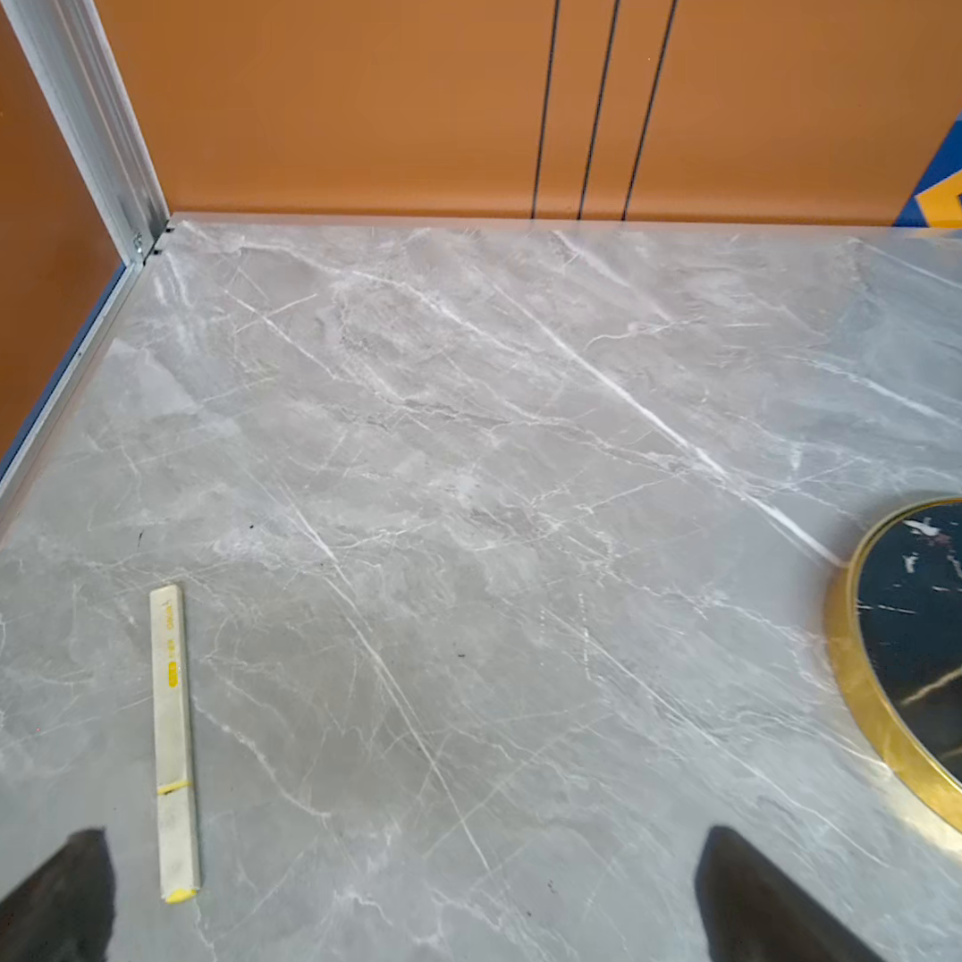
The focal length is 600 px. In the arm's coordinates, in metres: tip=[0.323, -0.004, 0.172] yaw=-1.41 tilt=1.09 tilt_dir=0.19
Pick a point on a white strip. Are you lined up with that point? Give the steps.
White strip: at (181, 863)
Going straight down, the gripper lands at: (421, 937)
Error right in the picture ≈ -0.093 m
Error up in the picture ≈ 0.023 m
Picture right, in the arm's axes = (cos(yaw), sin(yaw)) = (cos(-1.41), sin(-1.41)) = (0.160, -0.987)
Picture up, in the arm's axes = (-sin(yaw), cos(yaw)) = (0.987, 0.160)
Move = error right × picture right + error up × picture up = -0.093 × (0.160, -0.987) + 0.023 × (0.987, 0.160) = (0.008, 0.095) m
Target = tip + move = (0.323, -0.004) + (0.008, 0.095) = (0.331, 0.091) m
Length of the move = √(0.008² + 0.095²) = 0.095 m
Lined up (within 0.02 m)? 0.095 ≥ 0.02, so no
